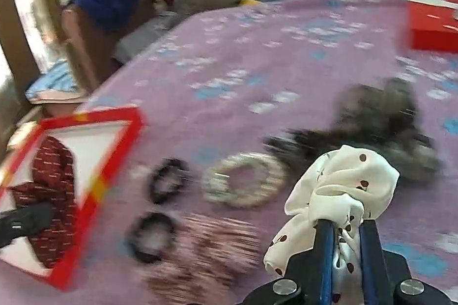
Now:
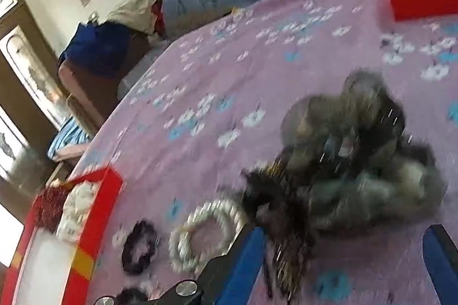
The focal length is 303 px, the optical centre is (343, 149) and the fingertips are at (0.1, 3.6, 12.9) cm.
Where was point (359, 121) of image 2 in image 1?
[391, 110]
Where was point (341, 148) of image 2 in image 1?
[378, 125]
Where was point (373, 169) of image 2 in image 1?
[396, 144]
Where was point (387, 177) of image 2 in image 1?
[406, 151]
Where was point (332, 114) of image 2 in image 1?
[374, 101]
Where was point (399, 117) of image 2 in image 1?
[415, 116]
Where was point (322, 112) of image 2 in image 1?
[367, 98]
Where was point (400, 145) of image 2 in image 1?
[416, 134]
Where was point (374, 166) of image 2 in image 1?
[397, 143]
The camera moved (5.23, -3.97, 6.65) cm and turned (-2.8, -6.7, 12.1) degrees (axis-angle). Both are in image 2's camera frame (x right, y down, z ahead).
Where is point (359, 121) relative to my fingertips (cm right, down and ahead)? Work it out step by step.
Match in image 1: (391, 110)
Lens distortion: small
Without the rotation = (391, 110) rotated by (2.8, 6.7, -12.1) degrees = (417, 80)
Disparity in x = 417 - 359 = 58 px
Pixels from centre = 417 - 343 = 74 px
Depth = (focal length * move right - pixels from centre * move ahead) / disparity = (303 * 5.23 - 74 * 6.65) / 58 = (1584.69 - 492.1) / 58 = 1092.59 / 58 = 18.8 cm
Right of the camera = (x - centre x) * depth / focal length = (359 - 343) * 18.8 / 303 = 1.0 cm
Down from the camera = (y - centre y) * depth / focal length = (121 - 149) * 18.8 / 303 = -1.7 cm
From the fingertips = (right, down, depth) - fingertips = (1.0, -1.7, 18.8) - (0.1, 3.6, 12.9) = (0.9, -5.3, 5.9) cm
Between the fingers? no
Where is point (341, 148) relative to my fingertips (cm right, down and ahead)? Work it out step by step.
Match in image 1: (378, 125)
Lens distortion: small
Without the rotation = (378, 125) rotated by (2.8, 6.7, -12.1) degrees = (407, 99)
Disparity in x = 407 - 341 = 66 px
Pixels from centre = 407 - 343 = 64 px
Depth = (focal length * move right - pixels from centre * move ahead) / disparity = (303 * 5.23 - 64 * 6.65) / 66 = (1584.69 - 425.6) / 66 = 1159.09 / 66 = 17.6 cm
Right of the camera = (x - centre x) * depth / focal length = (341 - 343) * 17.6 / 303 = -0.1 cm
Down from the camera = (y - centre y) * depth / focal length = (148 - 149) * 17.6 / 303 = -0.1 cm
From the fingertips = (right, down, depth) - fingertips = (-0.1, -0.1, 17.6) - (0.1, 3.6, 12.9) = (-0.2, -3.7, 4.7) cm
Between the fingers? no
